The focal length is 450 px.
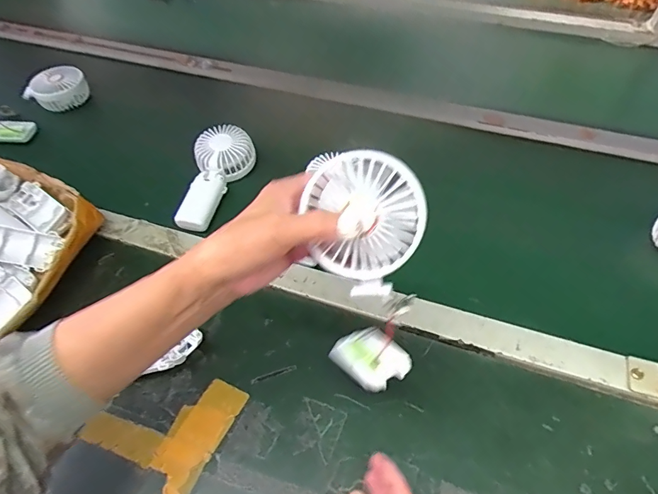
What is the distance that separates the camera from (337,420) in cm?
45.7

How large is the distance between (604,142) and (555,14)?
418 millimetres

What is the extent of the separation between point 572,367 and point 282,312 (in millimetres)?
325

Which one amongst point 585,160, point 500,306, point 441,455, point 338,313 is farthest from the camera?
point 585,160

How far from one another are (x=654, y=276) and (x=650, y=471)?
253 mm

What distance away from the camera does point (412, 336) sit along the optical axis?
508 millimetres

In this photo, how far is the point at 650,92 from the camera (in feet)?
3.014

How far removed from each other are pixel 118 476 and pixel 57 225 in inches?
12.37

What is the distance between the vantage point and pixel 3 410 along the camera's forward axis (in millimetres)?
317

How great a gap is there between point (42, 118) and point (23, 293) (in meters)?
0.415

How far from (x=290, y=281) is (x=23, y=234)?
33.7 cm

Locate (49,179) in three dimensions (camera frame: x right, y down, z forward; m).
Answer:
(-0.370, -0.089, 0.593)

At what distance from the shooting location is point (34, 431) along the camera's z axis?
0.326m

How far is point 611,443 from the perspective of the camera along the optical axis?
44.0cm

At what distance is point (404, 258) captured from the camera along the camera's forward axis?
0.314 metres

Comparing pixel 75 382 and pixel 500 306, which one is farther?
pixel 500 306

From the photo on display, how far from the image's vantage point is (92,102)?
81.8 centimetres

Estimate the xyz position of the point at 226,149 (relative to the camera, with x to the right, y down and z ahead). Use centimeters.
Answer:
(-14.9, -14.2, 65.5)

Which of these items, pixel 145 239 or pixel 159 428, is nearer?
pixel 159 428

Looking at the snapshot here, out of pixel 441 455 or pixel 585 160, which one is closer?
pixel 441 455

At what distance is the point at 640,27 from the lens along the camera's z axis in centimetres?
89.6

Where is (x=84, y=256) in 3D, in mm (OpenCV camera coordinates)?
(-314, 12, 576)

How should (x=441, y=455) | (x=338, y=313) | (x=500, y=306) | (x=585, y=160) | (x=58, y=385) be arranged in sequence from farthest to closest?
(x=585, y=160), (x=500, y=306), (x=338, y=313), (x=441, y=455), (x=58, y=385)
